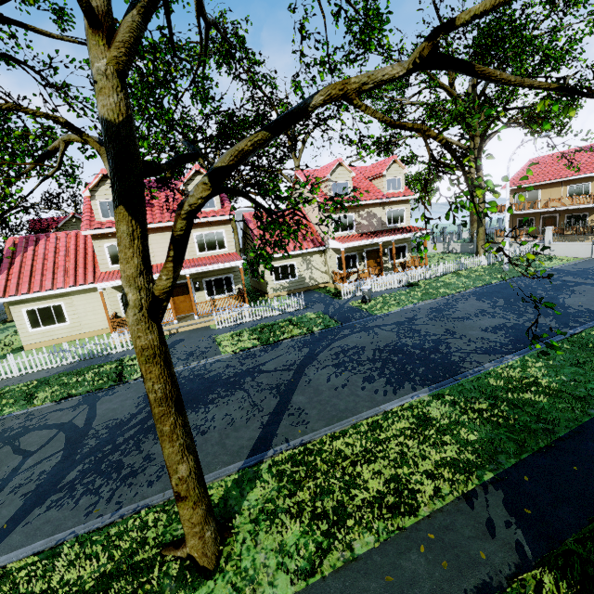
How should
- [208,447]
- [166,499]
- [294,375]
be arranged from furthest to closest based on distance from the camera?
[294,375] > [208,447] > [166,499]

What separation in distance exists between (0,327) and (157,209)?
20.1m

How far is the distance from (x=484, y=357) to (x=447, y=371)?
5.56 feet

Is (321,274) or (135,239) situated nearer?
(135,239)

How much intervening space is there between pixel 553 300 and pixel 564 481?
1287 centimetres

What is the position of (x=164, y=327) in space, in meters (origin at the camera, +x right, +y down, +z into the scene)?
(-7.74, 1.76, 17.38)

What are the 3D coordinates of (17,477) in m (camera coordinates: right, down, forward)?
(-6.99, 4.51, 7.41)

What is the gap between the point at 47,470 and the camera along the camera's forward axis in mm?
7531

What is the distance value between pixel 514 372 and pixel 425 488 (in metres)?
5.52

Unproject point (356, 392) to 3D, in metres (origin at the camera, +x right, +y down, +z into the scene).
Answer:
(1.85, 2.93, 9.16)

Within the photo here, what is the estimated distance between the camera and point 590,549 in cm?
424

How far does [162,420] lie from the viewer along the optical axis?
4.11m

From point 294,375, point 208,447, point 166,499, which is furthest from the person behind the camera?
point 294,375

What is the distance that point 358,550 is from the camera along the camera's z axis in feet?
15.2

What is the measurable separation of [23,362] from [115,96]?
59.7 feet

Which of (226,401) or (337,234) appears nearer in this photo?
(226,401)

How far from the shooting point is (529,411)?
705cm

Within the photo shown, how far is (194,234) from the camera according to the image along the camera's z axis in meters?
19.0

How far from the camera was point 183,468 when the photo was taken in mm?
4348

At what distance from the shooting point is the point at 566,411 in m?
7.02

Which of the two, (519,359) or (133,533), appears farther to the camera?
(519,359)

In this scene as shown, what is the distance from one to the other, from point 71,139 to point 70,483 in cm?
757

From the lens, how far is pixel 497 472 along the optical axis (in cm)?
566
